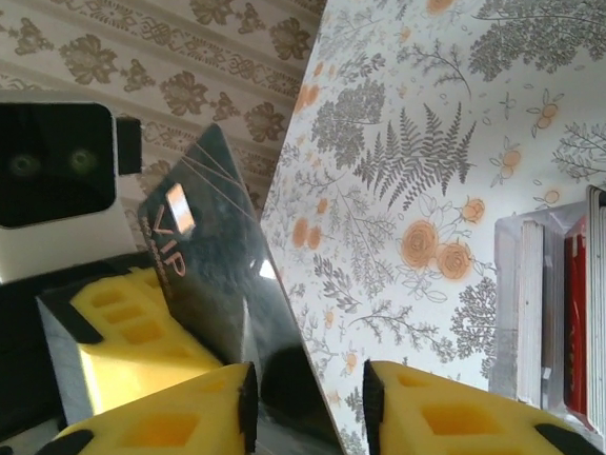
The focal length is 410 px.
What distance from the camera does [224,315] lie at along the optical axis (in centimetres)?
10.0

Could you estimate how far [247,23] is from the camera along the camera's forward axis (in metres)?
0.643

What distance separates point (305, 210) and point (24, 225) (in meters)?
0.408

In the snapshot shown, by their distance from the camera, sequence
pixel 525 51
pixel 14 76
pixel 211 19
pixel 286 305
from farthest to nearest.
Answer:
pixel 211 19 > pixel 14 76 > pixel 525 51 > pixel 286 305

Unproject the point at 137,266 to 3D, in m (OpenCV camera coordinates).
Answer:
(-0.059, 0.014, 0.147)

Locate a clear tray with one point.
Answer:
(508,309)

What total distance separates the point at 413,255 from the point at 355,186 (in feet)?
0.412

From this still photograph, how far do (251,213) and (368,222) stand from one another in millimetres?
333

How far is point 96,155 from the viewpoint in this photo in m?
0.147

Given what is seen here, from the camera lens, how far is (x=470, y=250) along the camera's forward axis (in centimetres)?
29.5

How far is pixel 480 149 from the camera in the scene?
305 mm

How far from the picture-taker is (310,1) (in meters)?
0.673

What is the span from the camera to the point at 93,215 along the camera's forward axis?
0.510 feet

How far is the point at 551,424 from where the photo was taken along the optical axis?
62 mm

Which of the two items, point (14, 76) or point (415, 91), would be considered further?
point (14, 76)

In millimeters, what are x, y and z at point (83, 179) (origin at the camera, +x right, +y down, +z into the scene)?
(-78, -17, 146)

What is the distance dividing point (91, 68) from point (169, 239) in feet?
1.893

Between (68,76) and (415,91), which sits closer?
(415,91)
